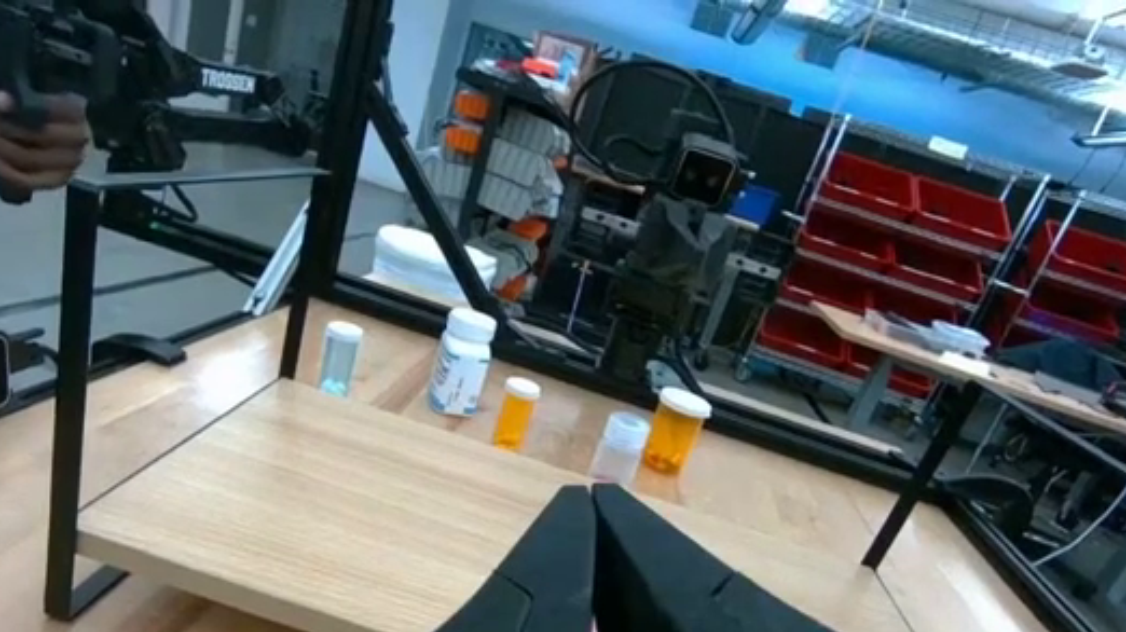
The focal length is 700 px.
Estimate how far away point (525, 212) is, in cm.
288.6
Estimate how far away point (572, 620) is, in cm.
6.4
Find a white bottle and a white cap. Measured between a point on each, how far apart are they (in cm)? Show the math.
White bottle: at (464, 346), depth ≈ 57.4 cm
White cap: at (680, 400), depth ≈ 60.1 cm
Offset in the image plane ≈ 18.9 cm
Depth offset = 60.1 − 57.4 = 2.7 cm
Total distance = √(offset in the image plane² + depth offset²) = √(18.9² + 2.7²) = 19.1 cm
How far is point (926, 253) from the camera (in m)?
4.32
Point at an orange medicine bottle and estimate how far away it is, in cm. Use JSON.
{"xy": [523, 389], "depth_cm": 52.3}
